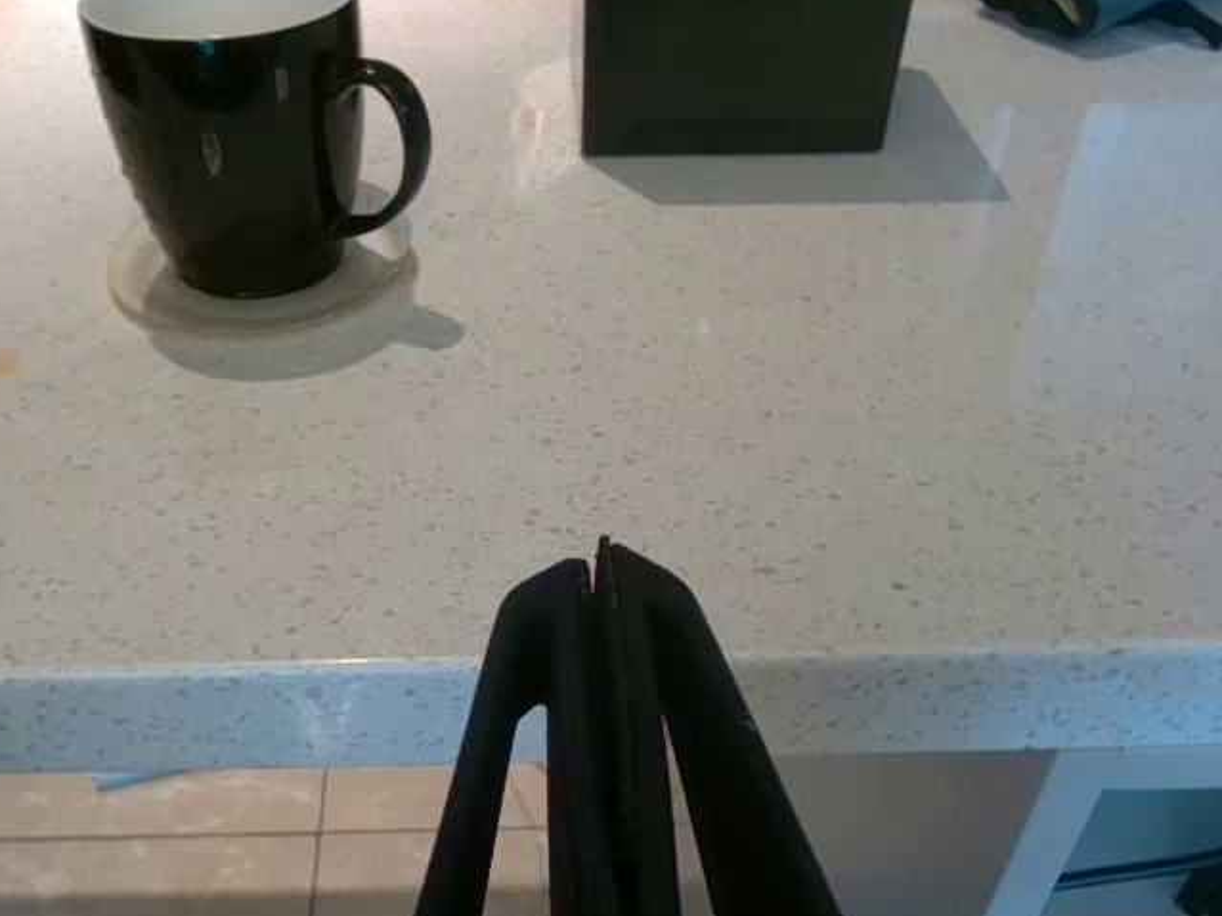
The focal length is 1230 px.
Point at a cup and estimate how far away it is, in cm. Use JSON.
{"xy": [232, 125], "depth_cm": 37.1}
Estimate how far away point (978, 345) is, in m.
0.375
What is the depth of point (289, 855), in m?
1.254
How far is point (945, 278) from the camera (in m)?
0.401
